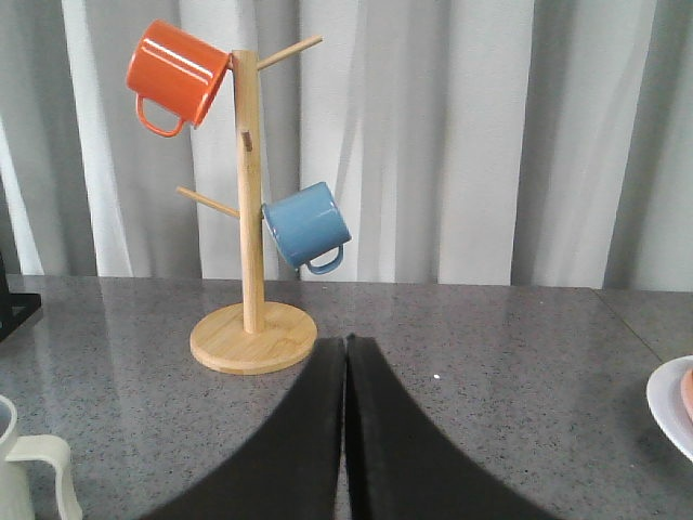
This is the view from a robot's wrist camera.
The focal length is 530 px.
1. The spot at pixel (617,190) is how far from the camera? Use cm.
Around 66.6 cm.
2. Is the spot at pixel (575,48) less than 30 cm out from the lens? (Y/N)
N
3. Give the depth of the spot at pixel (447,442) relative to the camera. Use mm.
The spot at pixel (447,442) sits about 75 mm away.
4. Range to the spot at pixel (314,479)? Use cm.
Roughly 6.4 cm.
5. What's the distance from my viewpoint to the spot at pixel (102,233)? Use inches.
27.2 in.
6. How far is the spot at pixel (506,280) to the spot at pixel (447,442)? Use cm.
They're about 66.5 cm apart.
